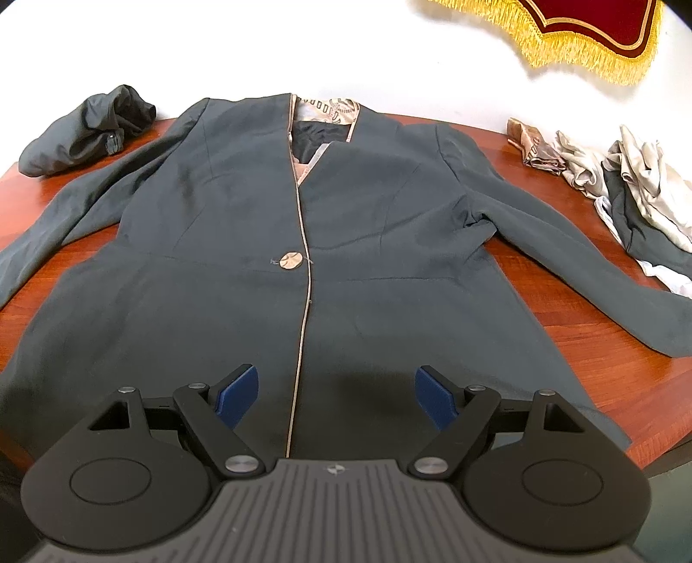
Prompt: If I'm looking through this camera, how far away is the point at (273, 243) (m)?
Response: The camera is 0.341 m from the point at (273, 243).

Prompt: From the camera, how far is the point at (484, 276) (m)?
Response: Roughly 0.338 m from the viewpoint.

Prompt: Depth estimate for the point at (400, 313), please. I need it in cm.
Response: 30.2 cm or so.

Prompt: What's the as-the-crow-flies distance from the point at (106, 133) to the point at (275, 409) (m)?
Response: approx 0.615 m

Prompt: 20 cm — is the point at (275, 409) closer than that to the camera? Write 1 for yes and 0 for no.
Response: 0

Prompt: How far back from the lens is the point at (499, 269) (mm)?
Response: The camera is 346 mm from the point at (499, 269).

